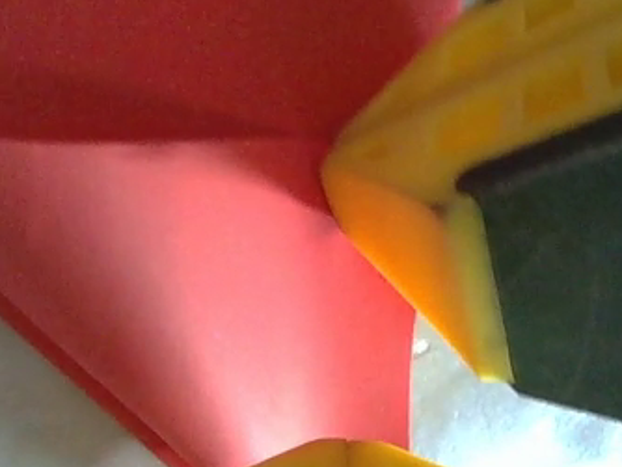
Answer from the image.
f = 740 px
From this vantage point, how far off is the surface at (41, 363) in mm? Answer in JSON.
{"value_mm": 94}

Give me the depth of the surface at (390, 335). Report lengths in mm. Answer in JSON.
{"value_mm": 133}

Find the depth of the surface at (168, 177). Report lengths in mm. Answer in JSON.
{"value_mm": 99}

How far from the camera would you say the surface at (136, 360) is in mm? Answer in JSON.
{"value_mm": 102}

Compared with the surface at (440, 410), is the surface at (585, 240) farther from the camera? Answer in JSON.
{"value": false}

